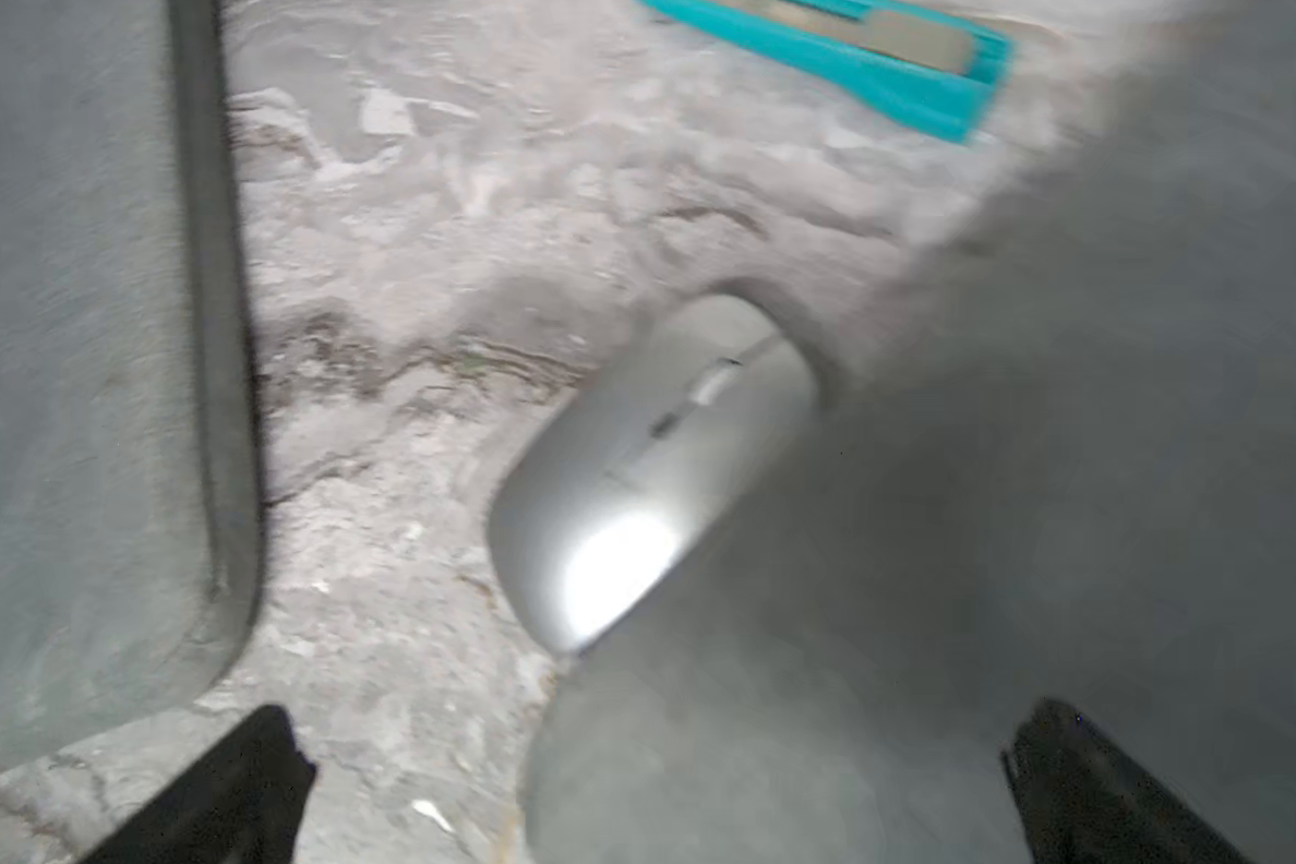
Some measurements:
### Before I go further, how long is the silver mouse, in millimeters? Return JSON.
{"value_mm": 105}

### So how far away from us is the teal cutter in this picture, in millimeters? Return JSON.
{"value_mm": 218}

